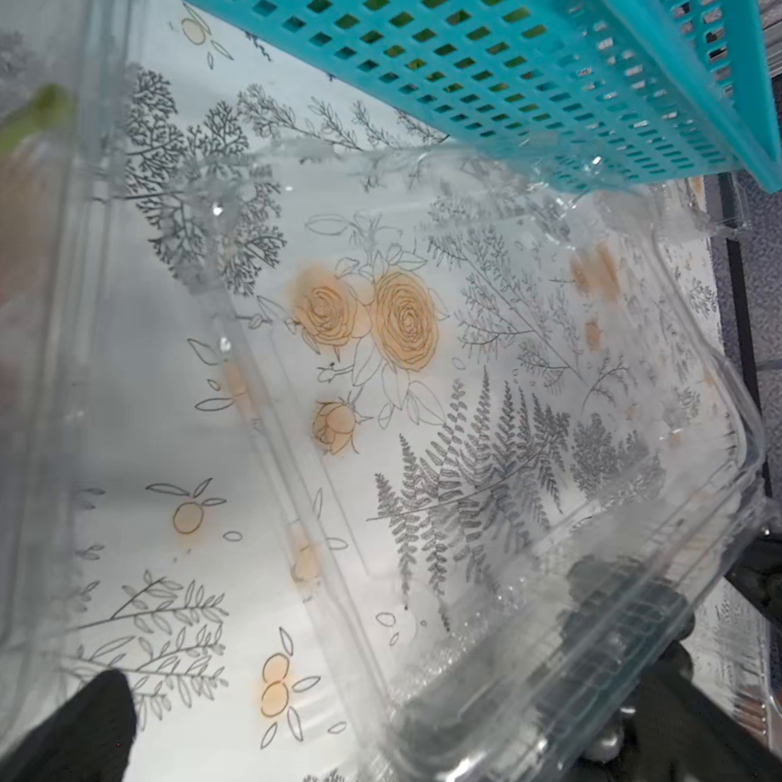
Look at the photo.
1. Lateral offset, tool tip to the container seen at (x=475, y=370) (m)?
0.046 metres to the right.
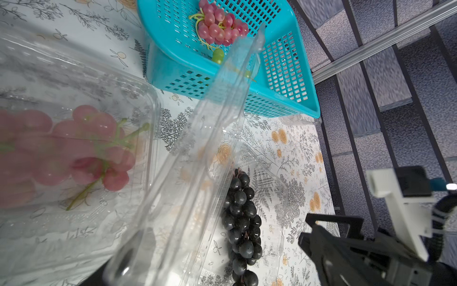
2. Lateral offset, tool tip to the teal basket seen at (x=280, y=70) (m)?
0.122 metres to the right.
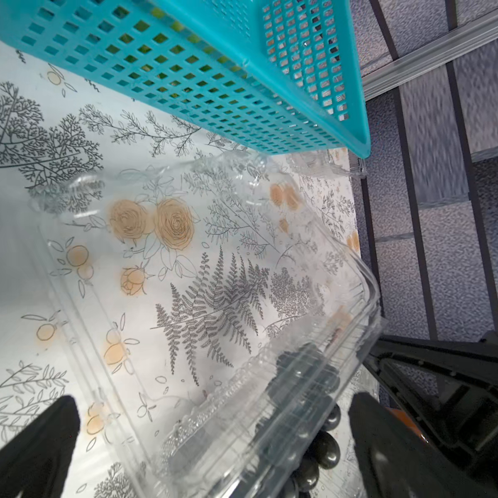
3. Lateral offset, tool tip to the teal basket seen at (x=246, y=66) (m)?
0.017 metres to the right.
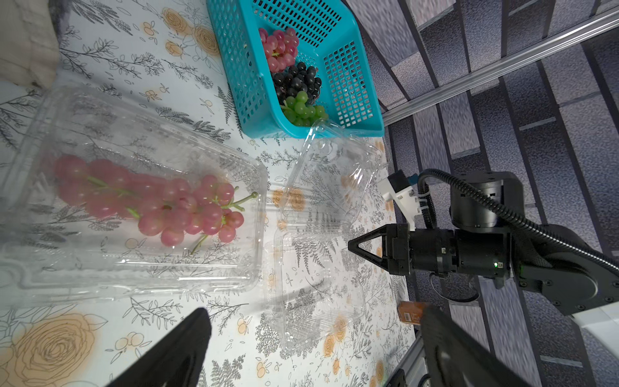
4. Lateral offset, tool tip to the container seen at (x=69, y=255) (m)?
0.190 metres to the left.
